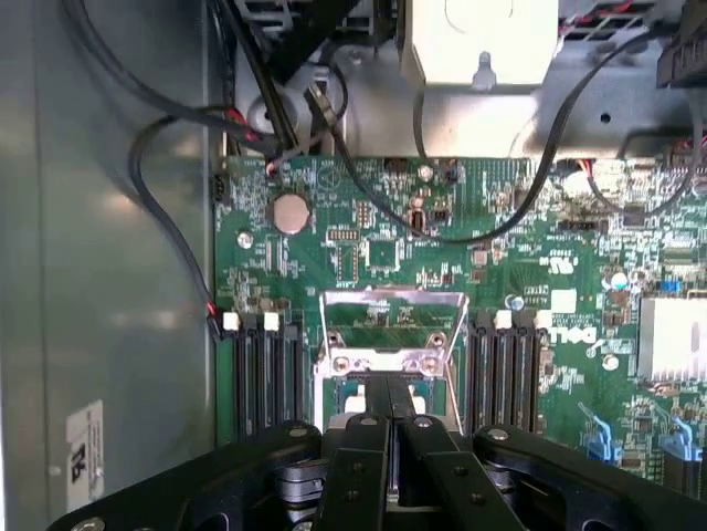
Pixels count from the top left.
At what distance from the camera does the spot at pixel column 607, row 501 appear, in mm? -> About 78 millimeters.
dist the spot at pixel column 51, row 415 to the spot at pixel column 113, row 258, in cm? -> About 5.0 centimeters.
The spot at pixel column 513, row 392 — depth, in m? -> About 0.228 meters.
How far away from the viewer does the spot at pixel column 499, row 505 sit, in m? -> About 0.072 meters.
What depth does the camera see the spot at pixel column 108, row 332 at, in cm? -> About 13.7 centimeters.
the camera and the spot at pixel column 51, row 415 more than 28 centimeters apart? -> No.
